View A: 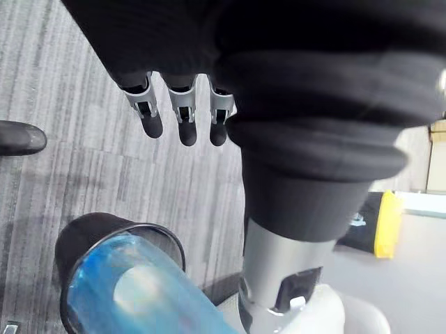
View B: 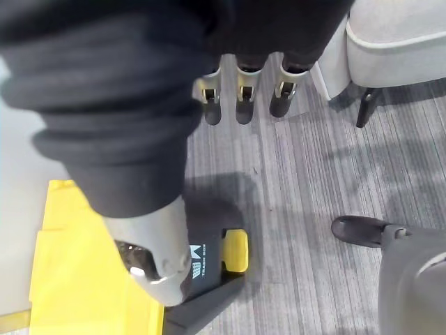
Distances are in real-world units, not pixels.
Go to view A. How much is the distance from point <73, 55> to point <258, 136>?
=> ~60.5 cm
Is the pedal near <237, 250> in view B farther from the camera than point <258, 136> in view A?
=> yes
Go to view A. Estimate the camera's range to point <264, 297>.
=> ~8.6 cm
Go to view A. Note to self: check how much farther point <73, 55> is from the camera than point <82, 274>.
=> ~18.5 cm
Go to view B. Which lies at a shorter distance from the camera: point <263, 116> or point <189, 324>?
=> point <189, 324>
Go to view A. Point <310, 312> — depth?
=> ~62.0 cm
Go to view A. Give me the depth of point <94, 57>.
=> ~50.1 cm
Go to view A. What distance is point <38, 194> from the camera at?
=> ~45.4 cm
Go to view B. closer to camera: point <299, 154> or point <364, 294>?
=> point <364, 294>
